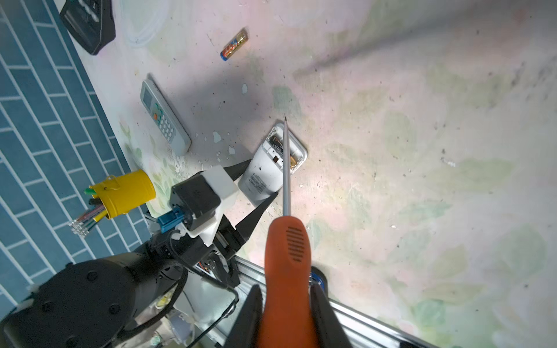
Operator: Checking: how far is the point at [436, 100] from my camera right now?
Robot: 15.4 cm.
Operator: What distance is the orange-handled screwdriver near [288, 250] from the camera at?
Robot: 8.1 cm.
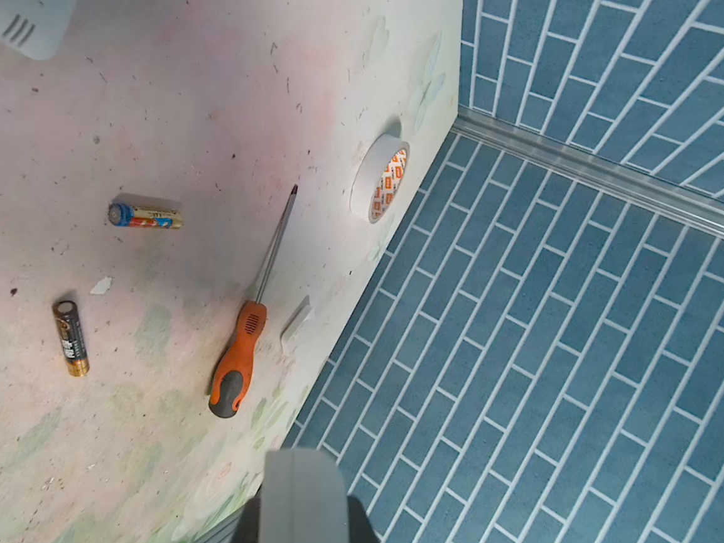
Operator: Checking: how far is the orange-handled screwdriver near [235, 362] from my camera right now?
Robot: 35.1 cm.
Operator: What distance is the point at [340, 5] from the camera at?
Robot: 29.1 cm.
